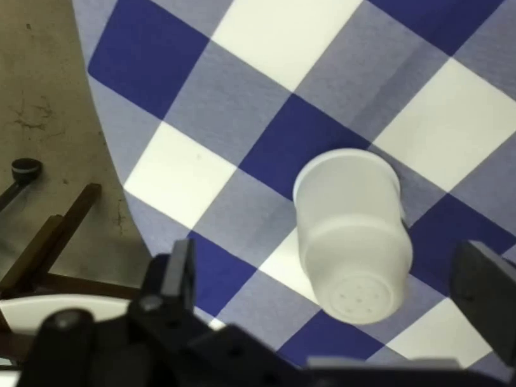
The white cup has a width of four centimetres.
Measured from the camera, the white cup is sixteen centimetres away.
